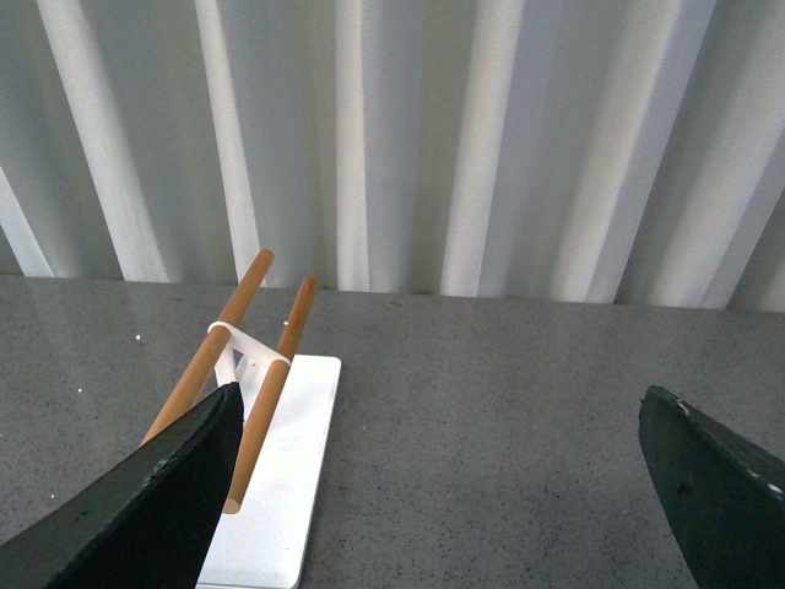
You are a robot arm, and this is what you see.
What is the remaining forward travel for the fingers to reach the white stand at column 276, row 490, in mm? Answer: 193 millimeters
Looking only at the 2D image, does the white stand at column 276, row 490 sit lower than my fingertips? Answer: yes
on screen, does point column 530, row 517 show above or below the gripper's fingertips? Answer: below
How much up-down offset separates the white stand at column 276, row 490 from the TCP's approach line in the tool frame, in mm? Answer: 265 millimeters down
